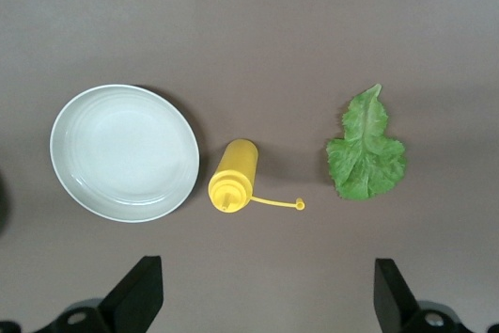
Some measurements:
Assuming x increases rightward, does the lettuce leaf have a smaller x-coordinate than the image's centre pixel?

no

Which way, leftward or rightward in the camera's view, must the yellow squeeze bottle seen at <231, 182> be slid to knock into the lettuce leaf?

rightward

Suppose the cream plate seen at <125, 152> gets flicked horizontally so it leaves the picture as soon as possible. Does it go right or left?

left

